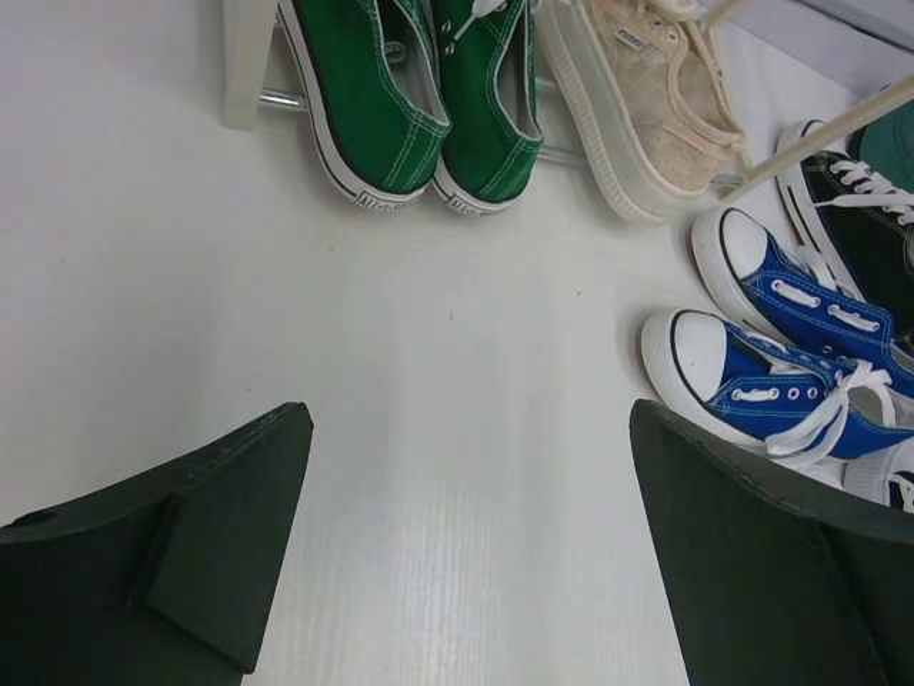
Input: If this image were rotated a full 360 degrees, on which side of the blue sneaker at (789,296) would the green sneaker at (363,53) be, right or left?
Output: Left
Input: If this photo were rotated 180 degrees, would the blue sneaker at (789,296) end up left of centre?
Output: Yes
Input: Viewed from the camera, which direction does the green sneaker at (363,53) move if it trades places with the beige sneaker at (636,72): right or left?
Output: Right
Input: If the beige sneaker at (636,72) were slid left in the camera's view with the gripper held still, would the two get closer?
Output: Yes
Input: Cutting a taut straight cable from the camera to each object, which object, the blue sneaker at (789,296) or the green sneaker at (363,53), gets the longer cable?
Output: The blue sneaker
